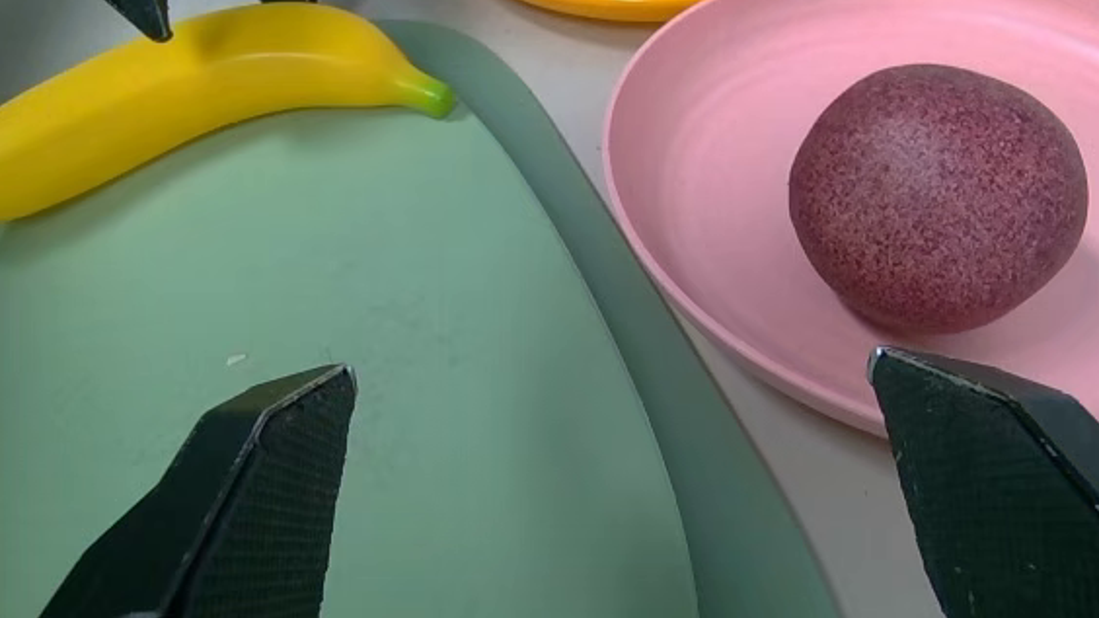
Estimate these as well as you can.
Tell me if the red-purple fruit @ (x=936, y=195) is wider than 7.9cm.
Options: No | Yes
No
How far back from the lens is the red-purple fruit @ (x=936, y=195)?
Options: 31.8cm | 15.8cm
15.8cm
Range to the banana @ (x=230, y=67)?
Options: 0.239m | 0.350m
0.239m
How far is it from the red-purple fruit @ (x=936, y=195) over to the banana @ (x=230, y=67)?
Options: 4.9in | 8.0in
8.0in
